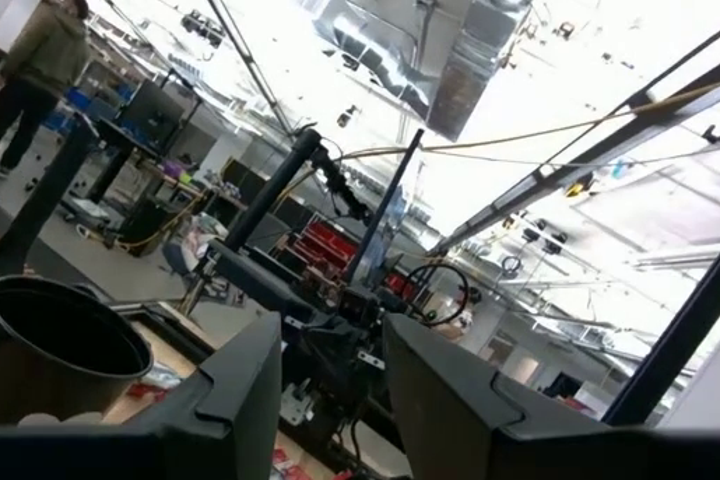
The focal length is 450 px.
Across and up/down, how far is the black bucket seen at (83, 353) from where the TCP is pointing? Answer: 0.221 metres to the left, 0.191 metres down.
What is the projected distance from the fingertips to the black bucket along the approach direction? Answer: 0.291 metres.
